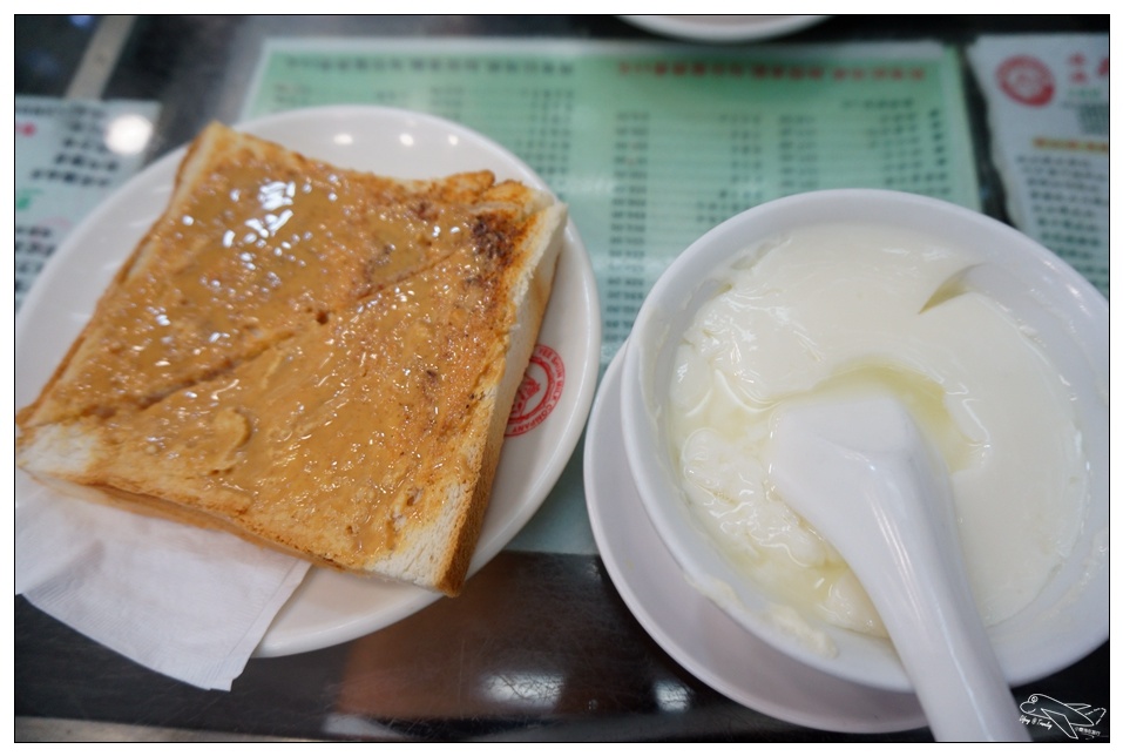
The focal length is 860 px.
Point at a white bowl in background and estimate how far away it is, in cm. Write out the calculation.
Position in the image: (1022, 295)
Edges: (649, 295), (1107, 548)
Apparent span = √((1107 − 649)² + (548 − 295)²) = 523 px
Physical span ≈ 11.4 cm
Depth = focal length × physical span / apparent span = 860 × 11.4 / 523 = 18.7 cm
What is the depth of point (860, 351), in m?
0.193
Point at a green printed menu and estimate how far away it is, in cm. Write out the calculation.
Position in the image: (660, 127)
Edges: (249, 98), (971, 150)
Apparent span = √((971 − 249)² + (150 − 98)²) = 724 px
Physical span ≈ 27.4 cm
Depth = focal length × physical span / apparent span = 860 × 27.4 / 724 = 32.5 cm
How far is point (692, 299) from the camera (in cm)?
19.8
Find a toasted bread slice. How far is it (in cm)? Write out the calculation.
Position in the image: (309, 359)
Edges: (18, 439), (548, 294)
Apparent span = √((548 − 18)² + (439 − 294)²) = 549 px
Physical span ≈ 15.9 cm
Depth = focal length × physical span / apparent span = 860 × 15.9 / 549 = 24.9 cm
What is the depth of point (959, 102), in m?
0.317
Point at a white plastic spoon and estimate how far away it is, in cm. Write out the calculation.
Position in the image: (898, 551)
Edges: (823, 400), (996, 738)
Apparent span = √((996 − 823)² + (738 − 400)²) = 380 px
Physical span ≈ 7.7 cm
Depth = focal length × physical span / apparent span = 860 × 7.7 / 380 = 17.4 cm
